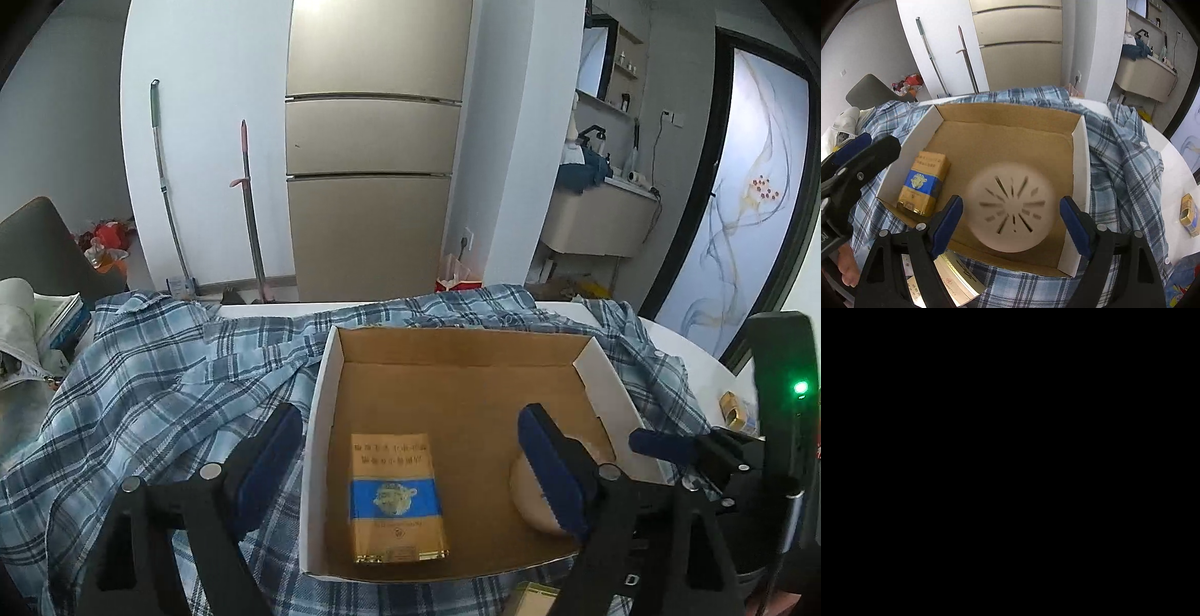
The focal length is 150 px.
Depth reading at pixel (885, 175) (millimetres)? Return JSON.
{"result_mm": 146}
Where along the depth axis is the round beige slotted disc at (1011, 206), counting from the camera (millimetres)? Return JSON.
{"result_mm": 108}
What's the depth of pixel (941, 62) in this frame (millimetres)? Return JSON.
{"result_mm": 1204}
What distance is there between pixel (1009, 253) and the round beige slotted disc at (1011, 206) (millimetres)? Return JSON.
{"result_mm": 64}
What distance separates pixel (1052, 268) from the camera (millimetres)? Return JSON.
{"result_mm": 111}
